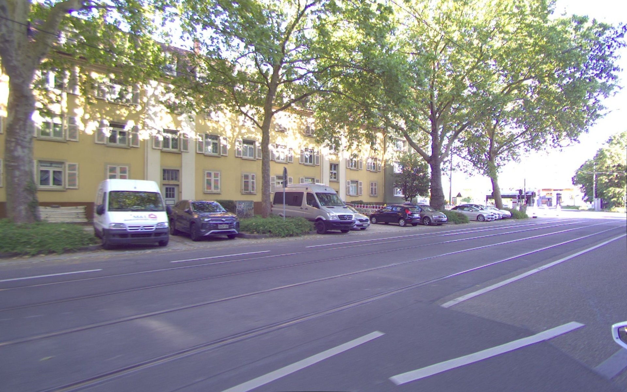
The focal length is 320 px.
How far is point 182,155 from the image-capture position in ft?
81.6

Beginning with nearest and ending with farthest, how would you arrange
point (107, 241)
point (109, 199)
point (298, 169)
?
point (107, 241)
point (109, 199)
point (298, 169)

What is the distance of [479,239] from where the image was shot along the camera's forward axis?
12.4 meters

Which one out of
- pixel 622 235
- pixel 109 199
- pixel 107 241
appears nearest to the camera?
pixel 107 241

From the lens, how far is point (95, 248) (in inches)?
400

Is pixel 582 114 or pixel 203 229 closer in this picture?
pixel 203 229

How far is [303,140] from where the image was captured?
32.8 m

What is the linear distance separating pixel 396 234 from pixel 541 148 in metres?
37.4

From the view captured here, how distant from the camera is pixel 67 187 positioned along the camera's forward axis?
20.4 m

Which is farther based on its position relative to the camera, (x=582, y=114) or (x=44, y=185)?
(x=582, y=114)

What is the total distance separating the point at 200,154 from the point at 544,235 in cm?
2316

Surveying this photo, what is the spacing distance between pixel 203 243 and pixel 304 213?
21.3ft

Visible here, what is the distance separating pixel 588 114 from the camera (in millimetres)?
30386

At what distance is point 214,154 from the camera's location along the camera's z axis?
87.4ft

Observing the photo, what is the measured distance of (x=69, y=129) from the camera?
20.4 metres

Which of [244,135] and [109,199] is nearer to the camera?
[109,199]

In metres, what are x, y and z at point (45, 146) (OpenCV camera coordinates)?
(-16.57, -3.05, 19.68)

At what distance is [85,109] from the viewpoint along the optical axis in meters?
21.0

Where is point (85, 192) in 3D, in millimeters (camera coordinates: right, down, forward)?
(-15044, -384, 21025)

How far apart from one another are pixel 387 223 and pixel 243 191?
43.0 ft

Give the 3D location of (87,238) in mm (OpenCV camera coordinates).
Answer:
(-7324, 1242, 10289)

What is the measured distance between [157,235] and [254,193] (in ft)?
59.9

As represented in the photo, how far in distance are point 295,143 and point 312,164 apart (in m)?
2.95
